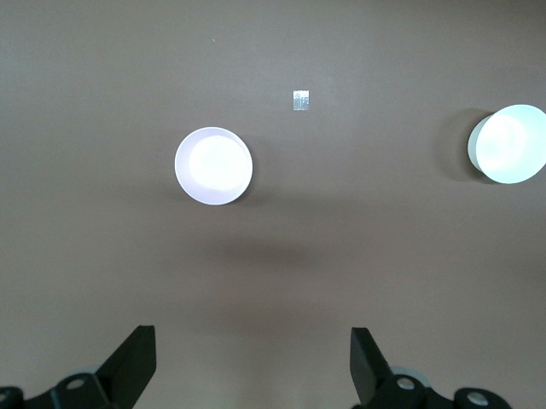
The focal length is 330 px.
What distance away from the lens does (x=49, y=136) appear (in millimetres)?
540

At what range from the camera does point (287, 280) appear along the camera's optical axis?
59.6 cm

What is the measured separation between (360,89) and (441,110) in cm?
13.7

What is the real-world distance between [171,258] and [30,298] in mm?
280

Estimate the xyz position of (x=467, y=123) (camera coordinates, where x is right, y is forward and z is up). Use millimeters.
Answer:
(312, 535, 139)

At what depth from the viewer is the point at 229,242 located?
0.58 m

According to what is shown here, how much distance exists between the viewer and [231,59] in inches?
20.25

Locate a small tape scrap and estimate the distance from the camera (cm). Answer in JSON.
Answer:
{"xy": [301, 99], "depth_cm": 52.8}

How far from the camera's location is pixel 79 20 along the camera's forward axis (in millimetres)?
502

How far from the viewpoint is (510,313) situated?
60.9cm

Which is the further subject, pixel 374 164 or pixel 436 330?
pixel 436 330

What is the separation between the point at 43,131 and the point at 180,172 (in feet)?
0.80

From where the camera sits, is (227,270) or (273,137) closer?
(273,137)

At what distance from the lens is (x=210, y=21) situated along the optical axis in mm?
502

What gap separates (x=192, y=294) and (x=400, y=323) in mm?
389

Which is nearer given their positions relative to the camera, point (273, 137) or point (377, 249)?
point (273, 137)

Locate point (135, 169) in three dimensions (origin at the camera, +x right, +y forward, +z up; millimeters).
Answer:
(-236, 553, 66)

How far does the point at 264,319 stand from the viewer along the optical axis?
2.011 ft
